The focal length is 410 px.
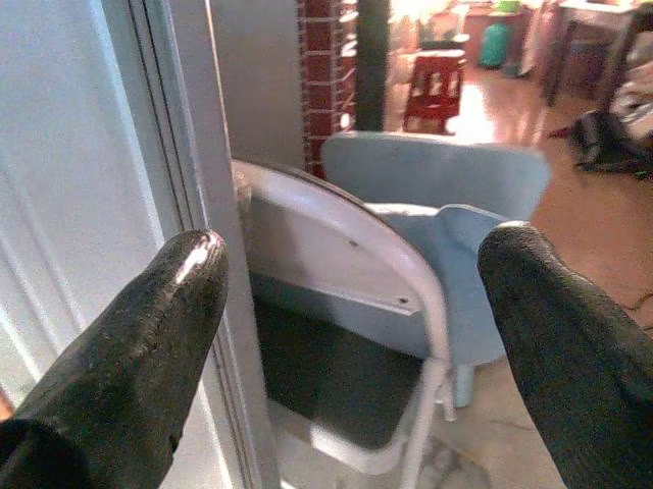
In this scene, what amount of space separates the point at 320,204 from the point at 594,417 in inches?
9.96

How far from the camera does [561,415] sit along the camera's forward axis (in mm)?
69

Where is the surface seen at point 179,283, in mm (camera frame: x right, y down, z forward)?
(-27, 8, 76)

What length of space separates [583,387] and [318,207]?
252 mm

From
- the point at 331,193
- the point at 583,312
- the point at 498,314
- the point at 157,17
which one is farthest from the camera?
the point at 331,193

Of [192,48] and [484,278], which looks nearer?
[484,278]

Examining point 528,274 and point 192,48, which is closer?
point 528,274

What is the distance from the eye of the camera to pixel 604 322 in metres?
0.065

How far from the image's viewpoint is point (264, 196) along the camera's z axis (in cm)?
32.5

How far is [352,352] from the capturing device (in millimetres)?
572

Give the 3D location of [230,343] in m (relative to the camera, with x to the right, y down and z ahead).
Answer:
(-0.061, 0.067, 0.262)

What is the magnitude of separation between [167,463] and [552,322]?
71 millimetres

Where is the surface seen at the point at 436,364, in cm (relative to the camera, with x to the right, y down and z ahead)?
(12.0, 13.7, 44.9)

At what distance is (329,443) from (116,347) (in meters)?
0.500

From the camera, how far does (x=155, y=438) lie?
0.209ft

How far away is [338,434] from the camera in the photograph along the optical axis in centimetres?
49.1

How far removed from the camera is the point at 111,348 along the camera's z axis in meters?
0.061

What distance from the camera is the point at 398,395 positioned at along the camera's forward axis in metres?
0.519

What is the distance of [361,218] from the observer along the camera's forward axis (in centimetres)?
29.9

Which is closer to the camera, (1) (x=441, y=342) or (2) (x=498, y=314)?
(2) (x=498, y=314)

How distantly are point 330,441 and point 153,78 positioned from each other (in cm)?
45.9

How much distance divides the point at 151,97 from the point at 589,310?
0.180 meters

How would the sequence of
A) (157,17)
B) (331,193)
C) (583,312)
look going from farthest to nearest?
(331,193) > (157,17) > (583,312)
